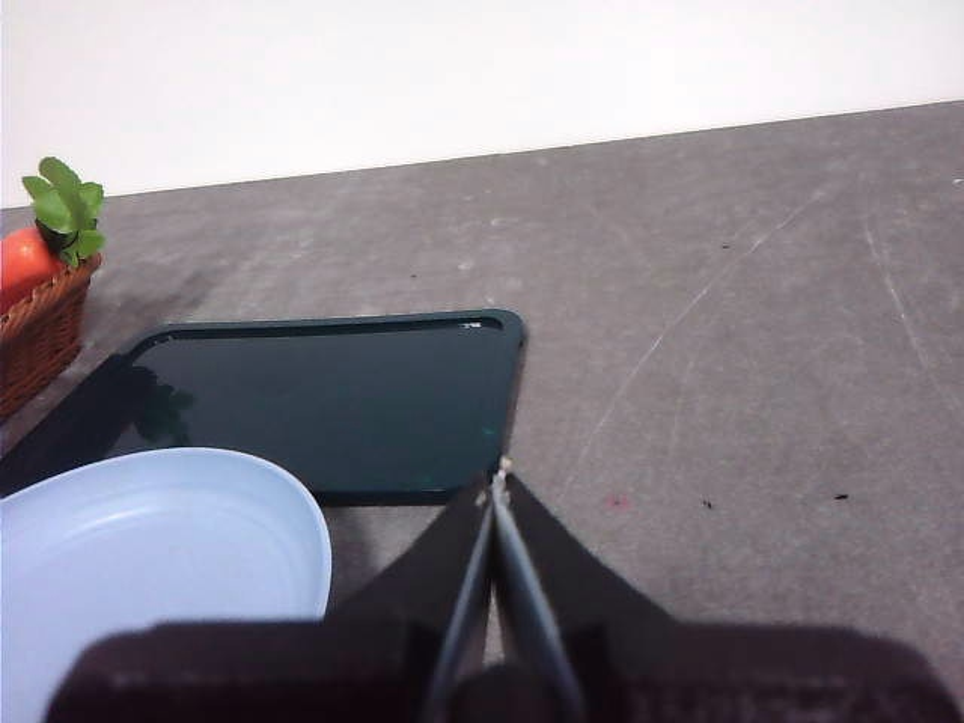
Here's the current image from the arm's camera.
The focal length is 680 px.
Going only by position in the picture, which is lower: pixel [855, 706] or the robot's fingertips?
pixel [855, 706]

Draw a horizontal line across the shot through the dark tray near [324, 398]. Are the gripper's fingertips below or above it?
below

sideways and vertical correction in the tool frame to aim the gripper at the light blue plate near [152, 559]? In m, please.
left: 0.150m, down: 0.118m

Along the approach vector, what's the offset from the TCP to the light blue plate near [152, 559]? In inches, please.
5.7in

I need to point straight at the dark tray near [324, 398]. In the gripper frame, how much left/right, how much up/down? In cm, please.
left: 9.5cm, down: 8.5cm

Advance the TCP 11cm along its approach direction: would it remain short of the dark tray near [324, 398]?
yes

